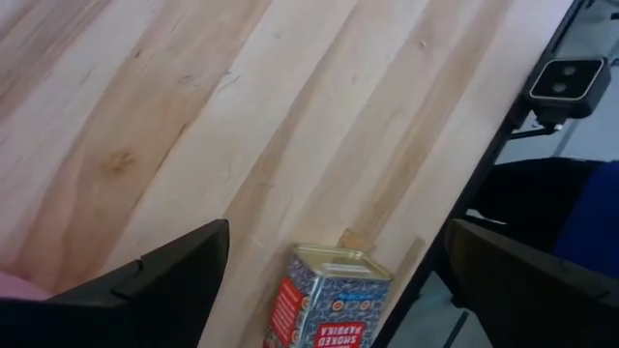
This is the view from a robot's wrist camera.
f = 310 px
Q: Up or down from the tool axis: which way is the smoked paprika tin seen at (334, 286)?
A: Down.
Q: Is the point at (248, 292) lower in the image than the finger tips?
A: Yes.
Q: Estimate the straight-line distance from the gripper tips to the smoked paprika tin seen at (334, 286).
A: 3.7 in.
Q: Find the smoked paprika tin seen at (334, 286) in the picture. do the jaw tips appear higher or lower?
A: Higher.
